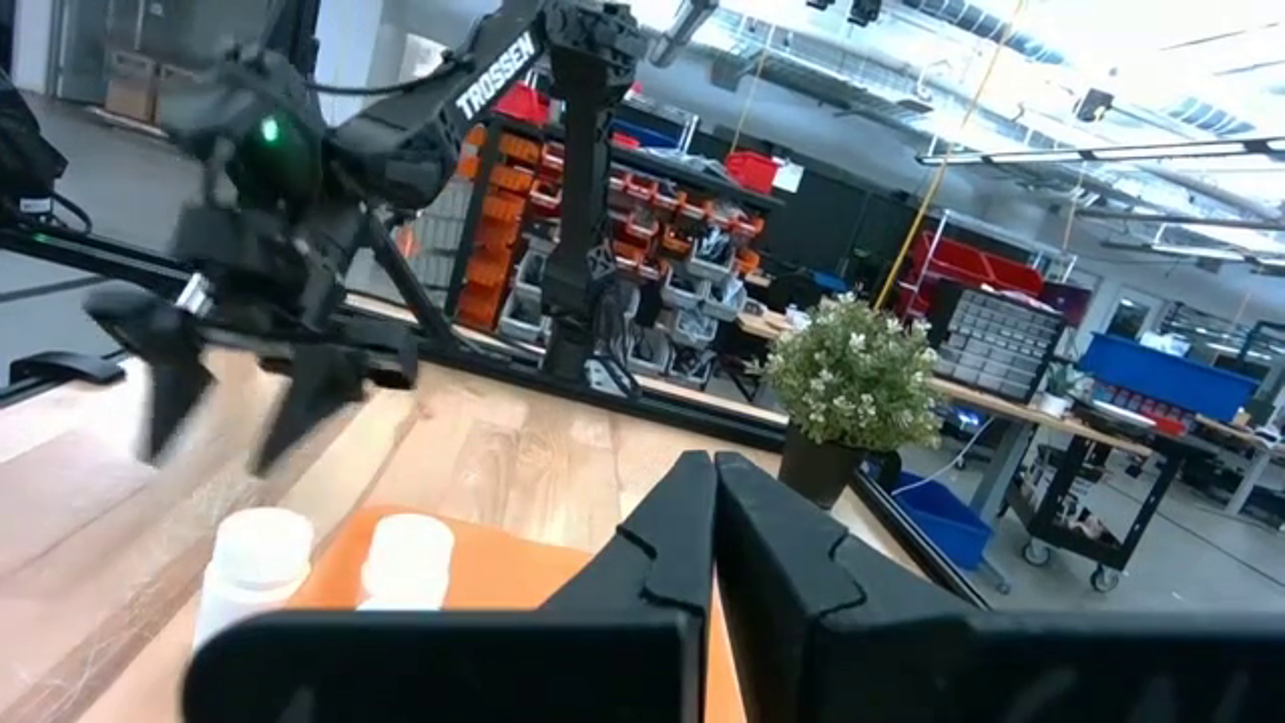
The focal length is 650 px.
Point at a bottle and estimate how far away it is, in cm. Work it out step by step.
Pixel: (255, 571)
Opposite edges: (205, 572), (296, 588)
Size in pixels = √((296 - 205)² + (588 - 572)²) = 92 px
True size ≈ 3.6 cm
Depth = focal length × true size / size in pixels = 650 × 3.6 / 92 = 25.4 cm
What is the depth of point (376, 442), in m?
0.524
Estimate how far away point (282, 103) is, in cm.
37.7
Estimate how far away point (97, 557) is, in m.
0.323
